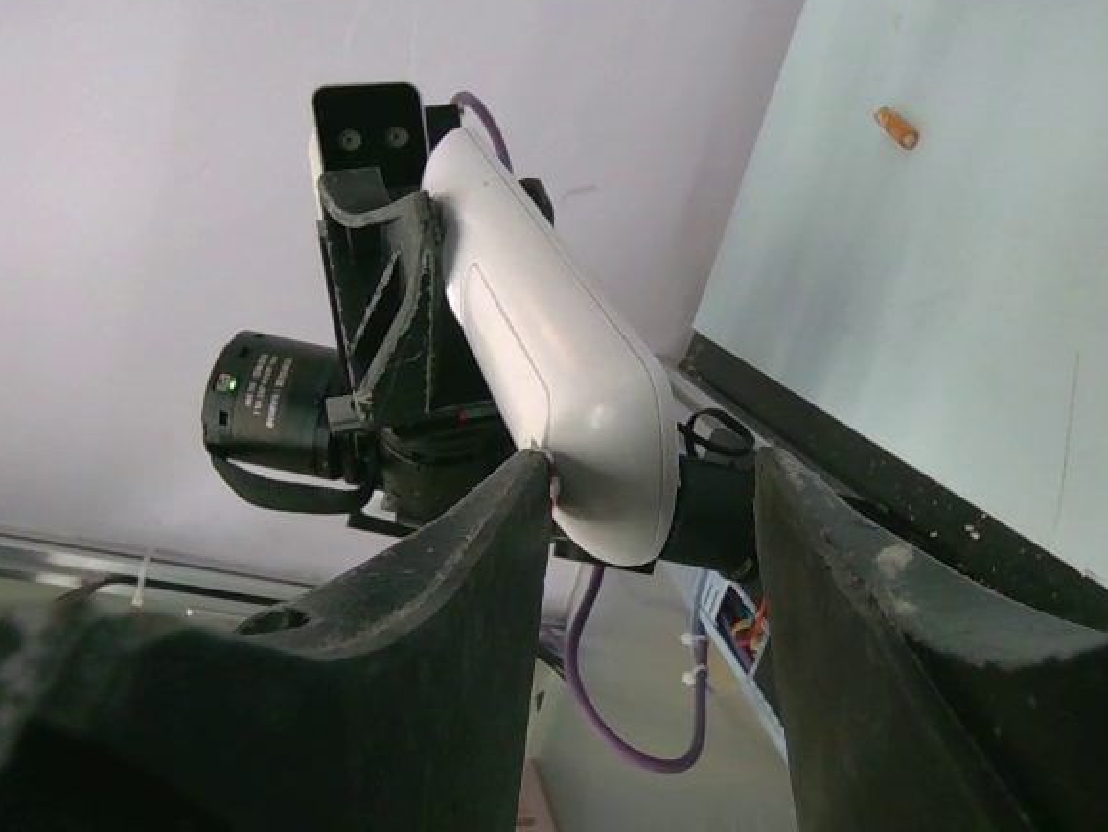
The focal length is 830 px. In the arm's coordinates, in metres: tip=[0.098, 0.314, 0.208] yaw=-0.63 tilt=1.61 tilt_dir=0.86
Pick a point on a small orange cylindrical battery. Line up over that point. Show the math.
Small orange cylindrical battery: at (890, 121)
Going straight down, the gripper lands at: (653, 470)
Offset right in the picture ≈ -0.060 m (measured in the arm's xy plane; from this camera angle, the point appears right of the landing spot)
Offset up in the picture ≈ 0.346 m
Picture right, in the arm's axes = (cos(yaw), sin(yaw)) = (cos(-0.63), sin(-0.63)) = (0.808, -0.589)
Picture up, in the arm's axes = (-sin(yaw), cos(yaw)) = (0.589, 0.808)
Move = offset right · picture right + offset up · picture up = -0.060 · (0.808, -0.589) + 0.346 · (0.589, 0.808) = (0.155, 0.315) m
Target = tip + move = (0.098, 0.314) + (0.155, 0.315) = (0.253, 0.629) m
Distance to move = √(0.155² + 0.315²) = 0.351 m
Already lined up (within 0.02 m)? 0.351 ≥ 0.02, so no
